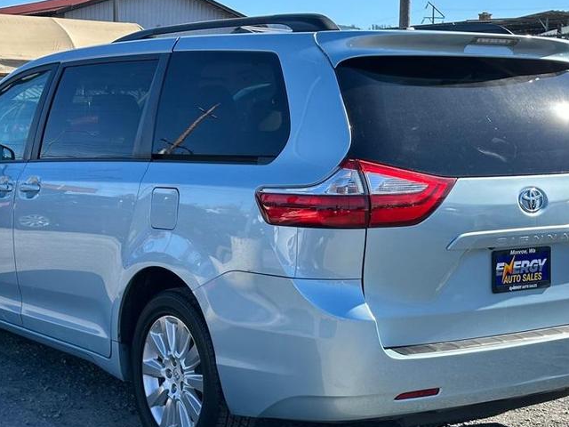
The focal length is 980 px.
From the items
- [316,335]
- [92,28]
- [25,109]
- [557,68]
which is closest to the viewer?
[316,335]

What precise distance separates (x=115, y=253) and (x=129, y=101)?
800 millimetres

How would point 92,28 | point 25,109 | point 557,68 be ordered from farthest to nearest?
point 92,28
point 25,109
point 557,68

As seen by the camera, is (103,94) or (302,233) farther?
(103,94)

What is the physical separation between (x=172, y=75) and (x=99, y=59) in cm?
73

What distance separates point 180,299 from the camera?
4.31 metres

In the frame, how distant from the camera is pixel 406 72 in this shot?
4035mm

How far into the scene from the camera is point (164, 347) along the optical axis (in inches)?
176

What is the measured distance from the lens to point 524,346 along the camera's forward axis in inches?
156

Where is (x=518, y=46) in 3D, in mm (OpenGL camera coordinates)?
(1039, 739, -4378)

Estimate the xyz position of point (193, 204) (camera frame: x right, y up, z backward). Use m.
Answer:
(-0.39, 0.04, -4.24)

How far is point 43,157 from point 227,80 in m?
1.50

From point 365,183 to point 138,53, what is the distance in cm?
178

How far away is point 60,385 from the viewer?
18.6ft

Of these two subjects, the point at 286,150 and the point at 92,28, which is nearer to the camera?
the point at 286,150

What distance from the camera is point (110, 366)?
486cm

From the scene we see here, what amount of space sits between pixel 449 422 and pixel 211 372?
1.01 m

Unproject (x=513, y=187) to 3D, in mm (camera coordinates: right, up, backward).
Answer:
(920, 105, -3957)

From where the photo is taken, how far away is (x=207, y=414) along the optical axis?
4208 millimetres

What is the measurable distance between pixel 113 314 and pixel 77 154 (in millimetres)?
938

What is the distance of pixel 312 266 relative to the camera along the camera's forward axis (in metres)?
3.73

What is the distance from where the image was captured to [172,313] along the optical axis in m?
4.36

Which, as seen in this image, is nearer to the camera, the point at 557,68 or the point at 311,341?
the point at 311,341
